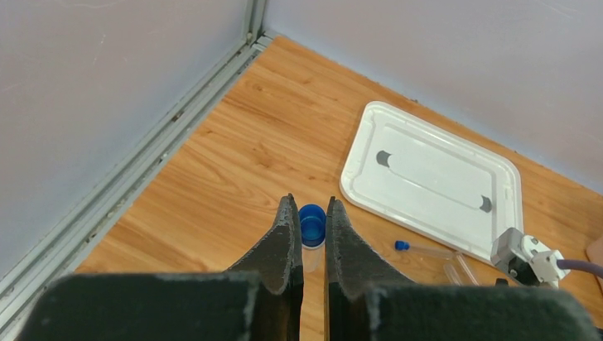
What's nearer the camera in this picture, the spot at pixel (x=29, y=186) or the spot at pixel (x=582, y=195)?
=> spot at pixel (x=29, y=186)
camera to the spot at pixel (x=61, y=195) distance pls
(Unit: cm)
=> 43
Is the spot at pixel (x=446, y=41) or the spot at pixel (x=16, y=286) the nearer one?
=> spot at pixel (x=16, y=286)
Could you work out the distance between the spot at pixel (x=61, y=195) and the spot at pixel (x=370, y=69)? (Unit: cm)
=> 52
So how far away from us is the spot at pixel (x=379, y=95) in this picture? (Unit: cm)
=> 65
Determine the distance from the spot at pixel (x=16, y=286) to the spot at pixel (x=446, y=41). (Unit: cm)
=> 67
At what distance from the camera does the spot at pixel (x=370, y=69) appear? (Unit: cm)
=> 67
